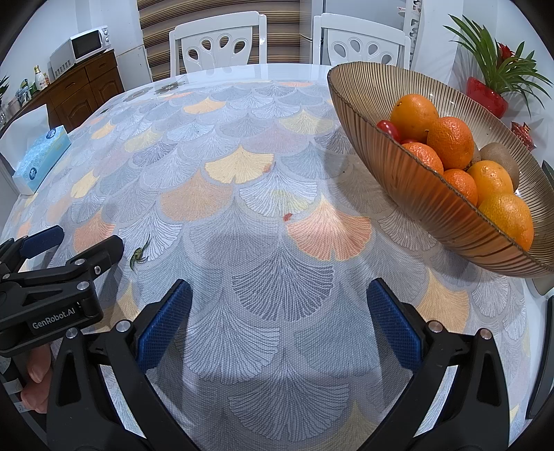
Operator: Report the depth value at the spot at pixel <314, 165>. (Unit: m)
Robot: 0.170
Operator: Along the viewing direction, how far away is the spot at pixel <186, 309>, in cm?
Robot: 9.8
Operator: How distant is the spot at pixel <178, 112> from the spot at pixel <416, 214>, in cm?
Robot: 29.0
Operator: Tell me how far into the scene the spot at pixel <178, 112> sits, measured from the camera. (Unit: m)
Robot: 0.239
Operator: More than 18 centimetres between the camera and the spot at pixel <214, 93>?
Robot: Yes.
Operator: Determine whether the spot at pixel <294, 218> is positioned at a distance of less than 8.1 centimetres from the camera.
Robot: No.
